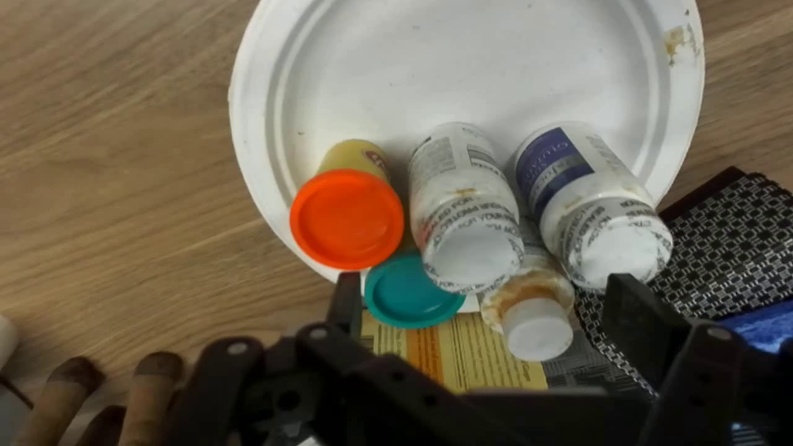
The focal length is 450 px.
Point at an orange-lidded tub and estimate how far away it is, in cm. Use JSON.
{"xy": [346, 217], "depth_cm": 19.5}
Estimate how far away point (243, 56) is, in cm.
19.3
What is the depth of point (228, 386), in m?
0.094
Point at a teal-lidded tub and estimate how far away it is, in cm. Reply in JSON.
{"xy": [412, 293], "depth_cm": 22.5}
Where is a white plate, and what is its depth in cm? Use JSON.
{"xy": [471, 67], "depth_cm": 21.5}
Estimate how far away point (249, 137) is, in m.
0.214
